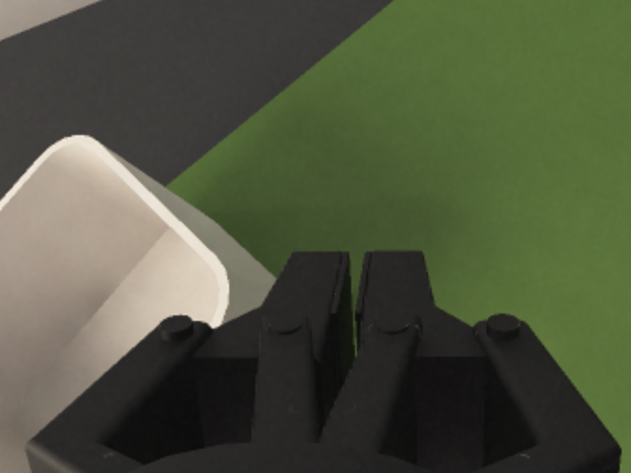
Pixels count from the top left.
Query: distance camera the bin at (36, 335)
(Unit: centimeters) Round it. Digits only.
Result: 38
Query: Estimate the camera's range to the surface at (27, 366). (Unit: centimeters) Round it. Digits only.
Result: 39
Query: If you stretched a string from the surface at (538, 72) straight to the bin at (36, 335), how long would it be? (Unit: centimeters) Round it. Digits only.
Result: 25
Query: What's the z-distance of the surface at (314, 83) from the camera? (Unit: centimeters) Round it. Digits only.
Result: 39
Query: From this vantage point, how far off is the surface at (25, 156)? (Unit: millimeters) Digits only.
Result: 474
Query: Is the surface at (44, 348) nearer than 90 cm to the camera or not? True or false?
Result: true
